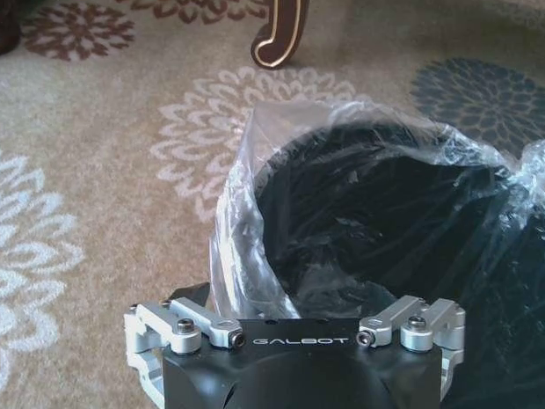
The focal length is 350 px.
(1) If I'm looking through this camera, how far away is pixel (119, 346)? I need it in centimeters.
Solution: 38.6 cm.
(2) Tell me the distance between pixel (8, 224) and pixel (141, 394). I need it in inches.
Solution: 11.2 in.
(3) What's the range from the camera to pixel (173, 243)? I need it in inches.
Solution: 18.4 in.
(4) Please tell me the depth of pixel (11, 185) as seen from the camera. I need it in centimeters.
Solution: 48.6 cm.
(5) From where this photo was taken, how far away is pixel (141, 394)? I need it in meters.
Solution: 0.367 m.
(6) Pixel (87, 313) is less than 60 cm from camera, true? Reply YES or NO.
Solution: YES.
